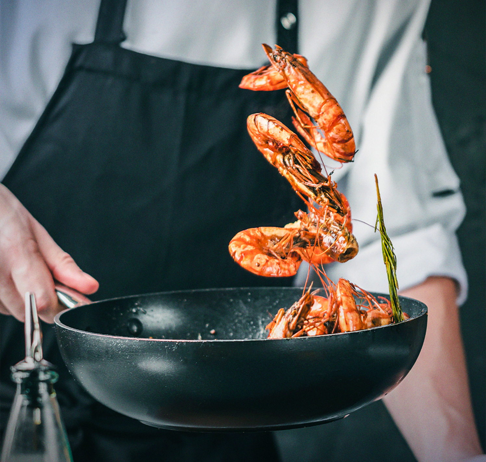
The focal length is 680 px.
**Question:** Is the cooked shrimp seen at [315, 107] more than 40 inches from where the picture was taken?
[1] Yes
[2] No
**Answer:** 2

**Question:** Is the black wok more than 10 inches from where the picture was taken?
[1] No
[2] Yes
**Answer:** 2

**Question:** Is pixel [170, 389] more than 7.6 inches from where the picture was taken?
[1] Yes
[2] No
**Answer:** 1

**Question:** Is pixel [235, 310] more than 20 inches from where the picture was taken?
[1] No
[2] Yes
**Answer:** 2

